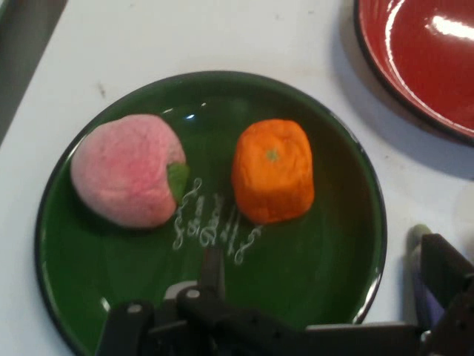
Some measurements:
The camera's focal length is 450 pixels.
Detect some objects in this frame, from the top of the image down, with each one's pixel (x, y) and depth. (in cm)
- red plate: [423, 50]; 37.3 cm
- pink toy peach: [132, 170]; 27.3 cm
- orange toy fruit: [272, 179]; 28.0 cm
- green plate: [325, 265]; 29.8 cm
- purple toy eggplant: [429, 311]; 26.9 cm

